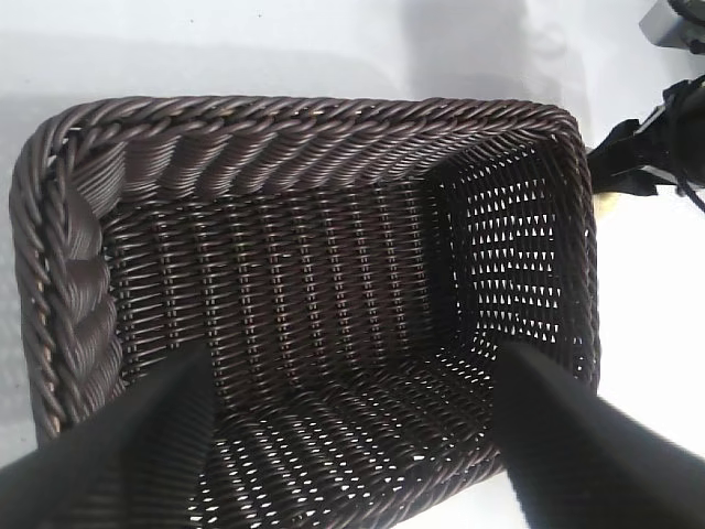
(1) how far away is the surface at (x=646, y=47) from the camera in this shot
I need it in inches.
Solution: approx. 21 inches
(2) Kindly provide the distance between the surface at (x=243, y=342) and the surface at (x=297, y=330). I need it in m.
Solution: approx. 0.03 meters
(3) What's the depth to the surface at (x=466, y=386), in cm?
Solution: approx. 34 centimeters
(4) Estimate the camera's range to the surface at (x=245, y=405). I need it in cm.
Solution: approx. 31 centimeters
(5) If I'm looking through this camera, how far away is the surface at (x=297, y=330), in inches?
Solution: approx. 13 inches
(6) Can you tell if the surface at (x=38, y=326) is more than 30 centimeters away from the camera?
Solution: no
